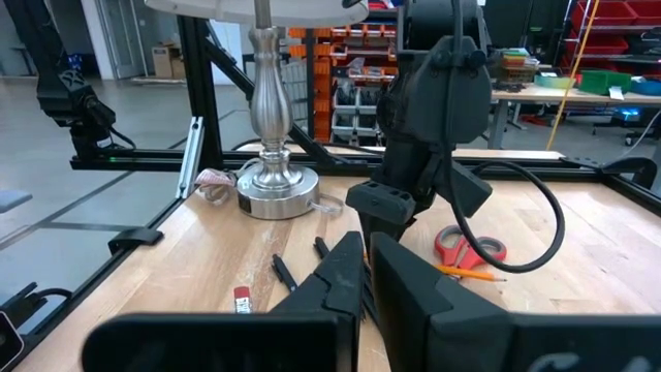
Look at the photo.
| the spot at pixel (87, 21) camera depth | 4.748 m |
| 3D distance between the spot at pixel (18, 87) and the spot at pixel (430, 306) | 6.513 m |
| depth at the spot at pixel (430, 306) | 0.060 m |
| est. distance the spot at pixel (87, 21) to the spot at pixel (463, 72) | 6.217 m |
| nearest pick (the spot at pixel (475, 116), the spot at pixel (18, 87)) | the spot at pixel (475, 116) |
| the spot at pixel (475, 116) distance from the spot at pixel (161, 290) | 0.333 m |
